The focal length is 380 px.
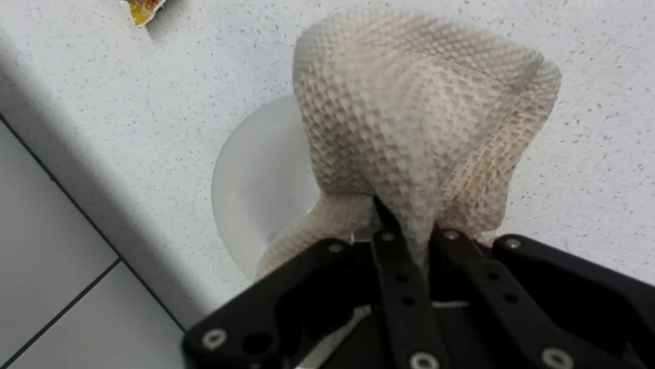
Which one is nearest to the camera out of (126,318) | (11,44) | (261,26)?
(261,26)

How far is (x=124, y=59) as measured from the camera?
35.6 cm

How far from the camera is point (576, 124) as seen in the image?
0.945 ft

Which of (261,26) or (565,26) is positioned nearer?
(565,26)

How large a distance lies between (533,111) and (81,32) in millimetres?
392

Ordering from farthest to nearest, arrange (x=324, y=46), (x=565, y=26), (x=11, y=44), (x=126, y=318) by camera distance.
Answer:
(x=126, y=318) → (x=11, y=44) → (x=565, y=26) → (x=324, y=46)

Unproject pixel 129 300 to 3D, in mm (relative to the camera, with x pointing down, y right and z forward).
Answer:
(143, -250, 468)

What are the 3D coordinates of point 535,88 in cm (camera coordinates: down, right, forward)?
(-4.1, 8.6, 15.8)

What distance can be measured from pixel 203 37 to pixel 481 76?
258 mm

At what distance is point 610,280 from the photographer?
0.10m

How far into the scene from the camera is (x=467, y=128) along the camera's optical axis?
0.496ft

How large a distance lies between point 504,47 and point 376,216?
8.5cm

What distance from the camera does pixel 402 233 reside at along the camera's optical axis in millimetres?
132

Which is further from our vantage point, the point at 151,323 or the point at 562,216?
the point at 151,323

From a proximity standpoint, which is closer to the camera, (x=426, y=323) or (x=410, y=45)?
(x=426, y=323)

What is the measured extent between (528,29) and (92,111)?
16.22 inches

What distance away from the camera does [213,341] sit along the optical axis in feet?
0.28

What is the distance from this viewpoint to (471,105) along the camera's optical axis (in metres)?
0.15

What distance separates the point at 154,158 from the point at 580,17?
15.66 inches

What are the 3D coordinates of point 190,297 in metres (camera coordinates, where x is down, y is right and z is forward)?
(0.148, -0.185, 0.496)

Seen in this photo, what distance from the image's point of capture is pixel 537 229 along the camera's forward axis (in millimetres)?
335

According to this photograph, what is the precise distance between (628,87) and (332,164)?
246 mm

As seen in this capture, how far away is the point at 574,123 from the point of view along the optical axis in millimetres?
288
